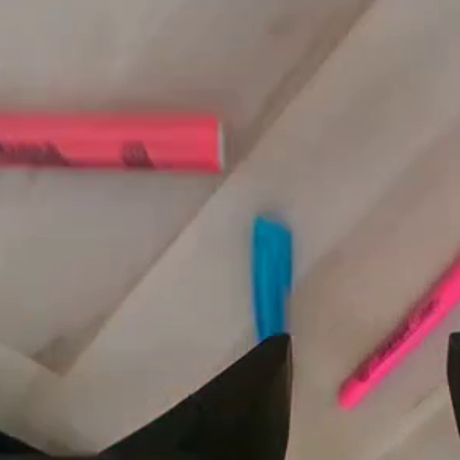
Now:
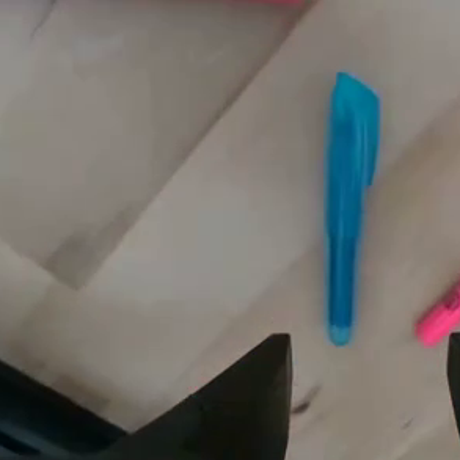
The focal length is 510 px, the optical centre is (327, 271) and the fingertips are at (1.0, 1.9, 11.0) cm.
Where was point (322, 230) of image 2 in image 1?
[254, 324]
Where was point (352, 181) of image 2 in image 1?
[274, 285]
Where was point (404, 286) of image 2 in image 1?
[323, 366]
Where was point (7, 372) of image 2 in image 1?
[6, 440]
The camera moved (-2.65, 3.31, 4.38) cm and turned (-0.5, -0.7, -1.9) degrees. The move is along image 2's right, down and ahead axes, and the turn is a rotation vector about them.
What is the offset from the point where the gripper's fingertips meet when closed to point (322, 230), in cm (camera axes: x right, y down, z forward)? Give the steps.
Match in image 1: (254, 324)
Lens distortion: small
With the camera's turn undone = (254, 324) rotated by (0.5, 0.7, 1.9) degrees = (259, 317)
Disparity in y = 317 - 230 = 87 px
Pixels from centre = 317 - 271 = 46 px
Depth = (focal length * move down - pixels from centre * move ahead) / disparity = (510 * 3.31 - 46 * 4.38) / 87 = (1688.1 - 201.48) / 87 = 1486.62 / 87 = 17.1 cm
Right of the camera = (x - centre x) * depth / focal length = (322 - 327) * 17.1 / 510 = -0.2 cm
Down from the camera = (y - centre y) * depth / focal length = (230 - 271) * 17.1 / 510 = -1.4 cm
Offset = (right, down, depth) - fingertips = (-0.2, -1.4, 17.1) - (1.0, 1.9, 11.0) = (-1.2, -3.3, 6.1) cm
If I closed now, would that point be between the fingertips? no
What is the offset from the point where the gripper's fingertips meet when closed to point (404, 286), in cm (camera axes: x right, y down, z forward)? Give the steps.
Match in image 1: (323, 366)
Lens distortion: small
With the camera's turn undone = (323, 366) rotated by (0.5, 0.7, 1.9) degrees = (326, 361)
Disparity in x = 326 - 404 = -78 px
Pixels from centre = 326 - 327 = -1 px
Depth = (focal length * move right - pixels from centre * move ahead) / disparity = (510 * (-2.65) - (-1) * 4.38) / (-78) = (-1351.5 - (-4.38)) / (-78) = -1347.12 / (-78) = 17.3 cm
Right of the camera = (x - centre x) * depth / focal length = (404 - 327) * 17.3 / 510 = 2.6 cm
Down from the camera = (y - centre y) * depth / focal length = (286 - 271) * 17.3 / 510 = 0.5 cm
Offset = (right, down, depth) - fingertips = (2.6, 0.5, 17.3) - (1.0, 1.9, 11.0) = (1.6, -1.4, 6.3) cm
If I closed now, would that point be between the fingertips? no
